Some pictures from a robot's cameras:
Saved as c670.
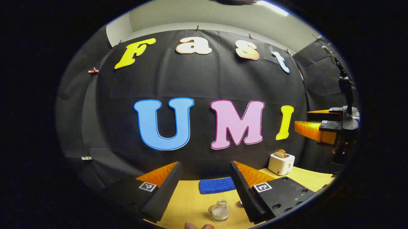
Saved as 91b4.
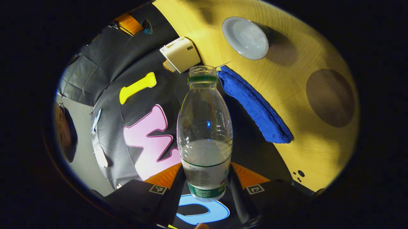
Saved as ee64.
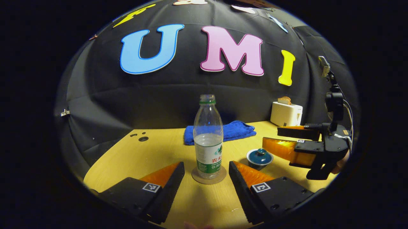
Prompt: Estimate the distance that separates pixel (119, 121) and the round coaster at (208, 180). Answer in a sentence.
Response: The distance is about 59.9 centimeters.

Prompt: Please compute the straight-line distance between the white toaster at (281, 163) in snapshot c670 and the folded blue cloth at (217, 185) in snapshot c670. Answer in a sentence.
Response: I'd say 48.6 centimeters.

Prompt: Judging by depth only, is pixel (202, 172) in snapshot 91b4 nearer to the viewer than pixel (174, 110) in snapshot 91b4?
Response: yep

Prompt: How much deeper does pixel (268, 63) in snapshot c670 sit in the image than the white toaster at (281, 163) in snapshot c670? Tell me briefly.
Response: Estimated 7.8 centimeters.

